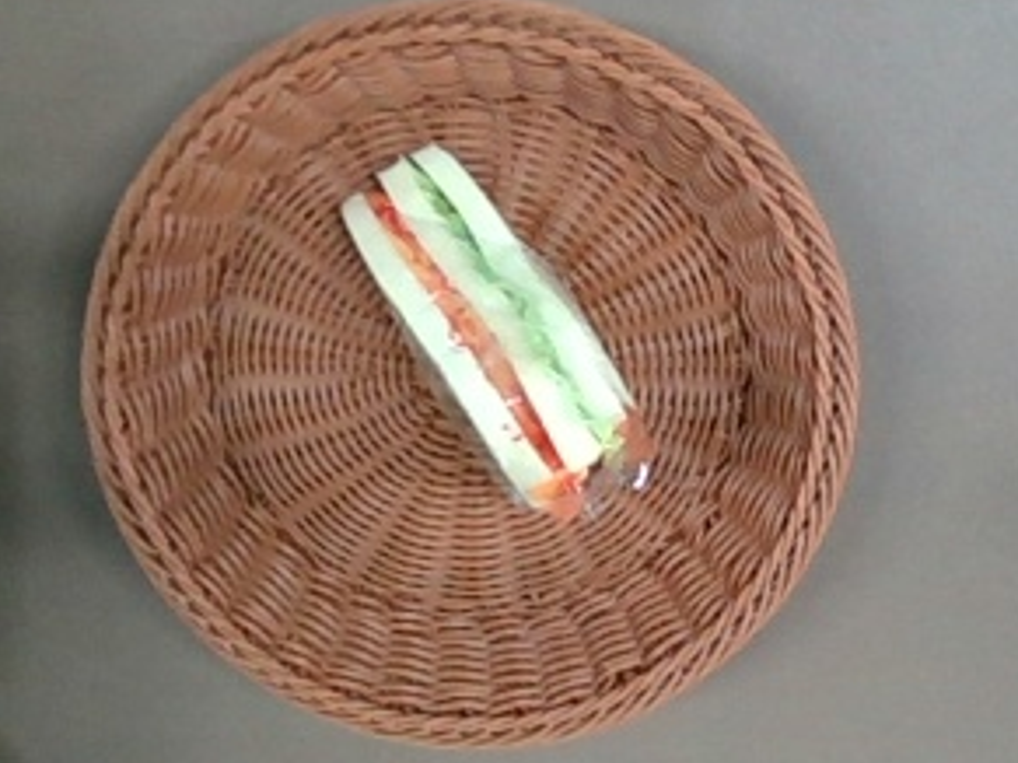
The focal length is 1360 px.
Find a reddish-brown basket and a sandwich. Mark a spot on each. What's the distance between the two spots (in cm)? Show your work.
Reddish-brown basket: at (313, 512), depth ≈ 56.7 cm
Sandwich: at (498, 330), depth ≈ 46.4 cm
Offset in the image plane ≈ 11.0 cm
Depth offset = 56.7 - 46.4 = 10.3 cm
Straight-line distance = sqrt(offset in the image plane^2 + depth offset^2) = sqrt(11.0^2 + 10.3^2) = 15.1 cm
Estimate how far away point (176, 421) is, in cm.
54.1
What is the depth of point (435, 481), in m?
0.564
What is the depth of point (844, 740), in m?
0.605
